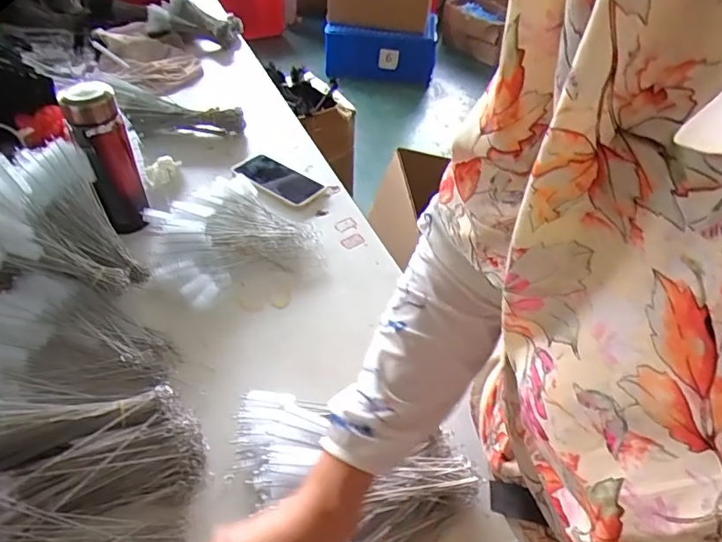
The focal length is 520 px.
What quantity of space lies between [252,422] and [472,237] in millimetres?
311

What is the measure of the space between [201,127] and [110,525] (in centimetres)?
72.3

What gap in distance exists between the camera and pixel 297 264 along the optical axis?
29.66 inches

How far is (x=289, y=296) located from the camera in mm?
721

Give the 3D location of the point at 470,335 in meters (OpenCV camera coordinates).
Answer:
(0.076, 0.044, 0.356)

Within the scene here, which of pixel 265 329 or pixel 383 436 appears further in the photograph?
pixel 265 329

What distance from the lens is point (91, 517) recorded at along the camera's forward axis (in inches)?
18.56

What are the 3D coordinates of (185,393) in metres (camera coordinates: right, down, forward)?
(-0.197, 0.137, 0.583)

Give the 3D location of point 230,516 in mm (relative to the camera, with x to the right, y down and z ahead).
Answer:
(-126, 236, 500)

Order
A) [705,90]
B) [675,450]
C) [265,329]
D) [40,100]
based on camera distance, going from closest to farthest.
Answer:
[705,90] < [675,450] < [265,329] < [40,100]

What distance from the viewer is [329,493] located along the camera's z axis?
319 mm

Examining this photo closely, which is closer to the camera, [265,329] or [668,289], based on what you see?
[668,289]

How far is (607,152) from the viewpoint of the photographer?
0.616 feet

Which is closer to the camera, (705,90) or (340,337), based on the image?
(705,90)

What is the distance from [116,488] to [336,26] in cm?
253.6

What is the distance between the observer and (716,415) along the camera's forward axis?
166 mm

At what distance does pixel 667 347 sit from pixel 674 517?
0.199 feet

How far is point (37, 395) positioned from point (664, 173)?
608mm

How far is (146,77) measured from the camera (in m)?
1.104

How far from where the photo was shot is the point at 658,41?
0.168m

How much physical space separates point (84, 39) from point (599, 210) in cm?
131.1

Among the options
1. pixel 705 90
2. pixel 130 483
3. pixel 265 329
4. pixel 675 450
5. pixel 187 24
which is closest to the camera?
pixel 705 90

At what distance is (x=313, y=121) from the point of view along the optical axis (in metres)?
1.542
